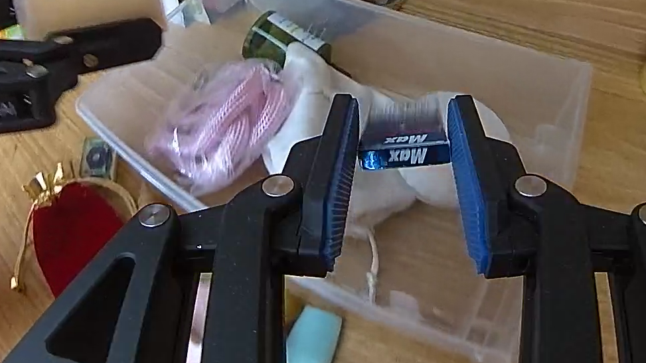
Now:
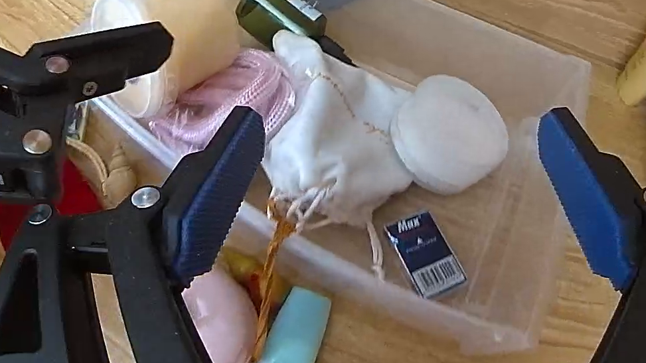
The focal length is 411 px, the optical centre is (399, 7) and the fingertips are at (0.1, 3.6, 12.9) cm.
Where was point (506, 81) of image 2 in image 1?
[511, 90]
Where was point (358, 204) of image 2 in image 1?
[357, 219]
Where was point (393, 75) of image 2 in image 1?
[399, 93]
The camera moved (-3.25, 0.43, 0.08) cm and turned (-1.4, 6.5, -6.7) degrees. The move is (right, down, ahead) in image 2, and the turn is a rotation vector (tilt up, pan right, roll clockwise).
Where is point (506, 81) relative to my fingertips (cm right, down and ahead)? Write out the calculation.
In image 1: (511, 90)
Lens distortion: small
With the camera's turn undone = (511, 90) rotated by (1.4, -6.5, 6.7) degrees = (452, 87)
Parallax in x = 452 − 506 = -54 px
Pixels from centre = 452 − 399 = 53 px
Depth = (focal length × move right − pixels from centre × move ahead) / parallax = (411 × (-3.25) − 53 × 0.08) / (-54) = (-1335.75 − 4.24) / (-54) = -1339.99 / (-54) = 24.8 cm
Right of the camera ≈ 6.7 cm
Down from the camera ≈ 4.6 cm
From the fingertips = (right, down, depth) − fingertips = (6.7, 4.6, 24.8) − (0.1, 3.6, 12.9) = (6.6, 1.0, 11.9) cm
Between the fingers? no
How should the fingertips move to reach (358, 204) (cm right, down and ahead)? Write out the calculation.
In image 1: (357, 219)
Lens distortion: significant, but it mostly cancels in the depth
With the camera's turn undone = (357, 219) rotated by (1.4, -6.5, 6.7) degrees = (286, 202)
Parallax in x = 286 − 358 = -72 px
Pixels from centre = 286 − 399 = -113 px
Depth = (focal length × move right − pixels from centre × move ahead) / parallax = (411 × (-3.25) − (-113) × 0.08) / (-72) = (-1335.75 − (-9.04)) / (-72) = -1326.71 / (-72) = 18.4 cm
Right of the camera ≈ -2.0 cm
Down from the camera ≈ 9.6 cm
From the fingertips = (right, down, depth) − fingertips = (-2.0, 9.6, 18.4) − (0.1, 3.6, 12.9) = (-2.1, 6.0, 5.5) cm
Between the fingers? no
